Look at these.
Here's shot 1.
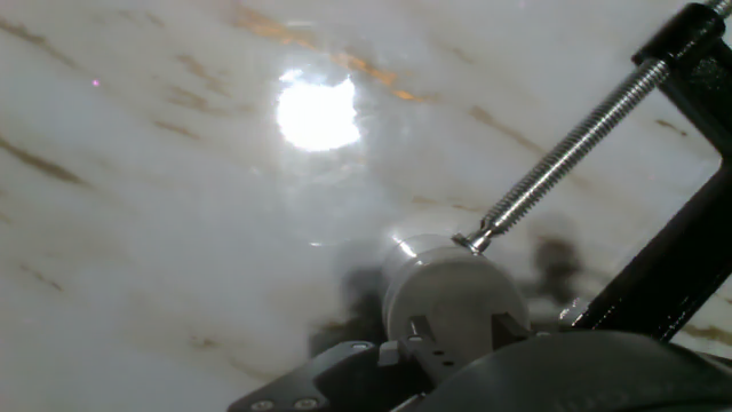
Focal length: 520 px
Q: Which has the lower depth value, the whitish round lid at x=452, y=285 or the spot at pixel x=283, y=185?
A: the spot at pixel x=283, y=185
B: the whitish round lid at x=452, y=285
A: B
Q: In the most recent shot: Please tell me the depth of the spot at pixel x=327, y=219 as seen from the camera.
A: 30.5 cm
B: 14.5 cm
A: A
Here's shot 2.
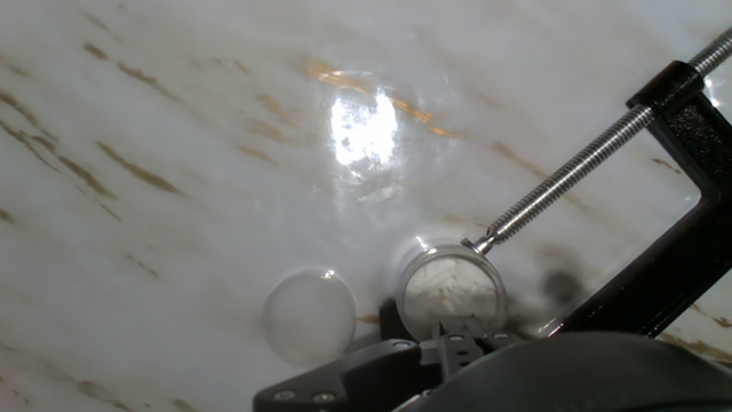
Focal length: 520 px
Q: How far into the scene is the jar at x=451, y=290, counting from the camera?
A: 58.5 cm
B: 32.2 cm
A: B
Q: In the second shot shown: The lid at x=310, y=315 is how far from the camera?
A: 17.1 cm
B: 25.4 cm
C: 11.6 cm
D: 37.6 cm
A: D
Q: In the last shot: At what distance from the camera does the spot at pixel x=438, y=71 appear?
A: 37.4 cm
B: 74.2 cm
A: A
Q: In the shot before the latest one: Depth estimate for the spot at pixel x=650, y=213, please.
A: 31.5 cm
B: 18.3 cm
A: A
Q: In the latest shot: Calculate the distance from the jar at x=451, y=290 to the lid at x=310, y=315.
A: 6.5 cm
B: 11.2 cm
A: B
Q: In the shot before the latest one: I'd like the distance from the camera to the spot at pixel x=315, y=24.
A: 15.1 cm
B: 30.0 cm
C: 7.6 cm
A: B
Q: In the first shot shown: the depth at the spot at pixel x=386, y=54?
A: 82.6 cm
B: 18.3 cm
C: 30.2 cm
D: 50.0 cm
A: C
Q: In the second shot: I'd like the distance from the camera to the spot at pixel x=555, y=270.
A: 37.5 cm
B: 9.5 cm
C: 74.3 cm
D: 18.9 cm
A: A
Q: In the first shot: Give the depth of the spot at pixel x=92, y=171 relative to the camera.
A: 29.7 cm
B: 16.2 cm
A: A
